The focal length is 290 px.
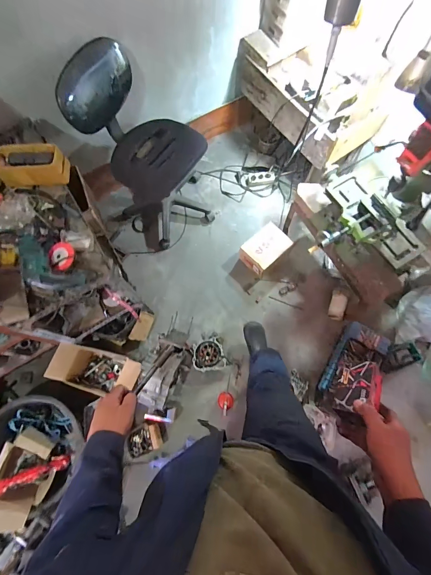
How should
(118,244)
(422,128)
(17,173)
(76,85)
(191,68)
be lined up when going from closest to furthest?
(422,128) < (17,173) < (76,85) < (191,68) < (118,244)

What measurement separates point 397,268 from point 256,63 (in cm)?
128.2

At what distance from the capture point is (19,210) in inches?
41.24

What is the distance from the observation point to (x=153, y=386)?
1.267 meters

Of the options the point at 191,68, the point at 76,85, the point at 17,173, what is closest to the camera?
the point at 17,173

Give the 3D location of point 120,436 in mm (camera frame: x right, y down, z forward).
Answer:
(-170, 267, 523)

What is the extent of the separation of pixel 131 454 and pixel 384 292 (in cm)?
141.2

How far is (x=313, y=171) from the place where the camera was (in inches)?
67.92

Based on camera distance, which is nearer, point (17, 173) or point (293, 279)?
point (17, 173)

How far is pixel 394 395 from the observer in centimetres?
164.3

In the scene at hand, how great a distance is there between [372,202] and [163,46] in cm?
123.8

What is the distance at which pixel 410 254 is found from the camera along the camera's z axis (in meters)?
1.168

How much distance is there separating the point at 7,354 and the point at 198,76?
1.681m

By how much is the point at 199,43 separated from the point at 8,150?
3.514 feet

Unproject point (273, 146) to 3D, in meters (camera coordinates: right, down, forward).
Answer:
(0.362, -0.878, 1.816)

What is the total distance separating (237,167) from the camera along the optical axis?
1.949 meters

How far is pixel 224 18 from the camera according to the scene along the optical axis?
1425 millimetres

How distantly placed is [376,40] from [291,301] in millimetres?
1314

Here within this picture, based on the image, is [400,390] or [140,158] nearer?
[140,158]

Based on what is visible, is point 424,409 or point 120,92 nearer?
point 120,92

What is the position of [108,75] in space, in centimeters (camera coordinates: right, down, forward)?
(-46.2, -91.5, 125.8)

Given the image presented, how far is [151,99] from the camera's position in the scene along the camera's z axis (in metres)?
1.578

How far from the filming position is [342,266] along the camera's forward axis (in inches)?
55.81
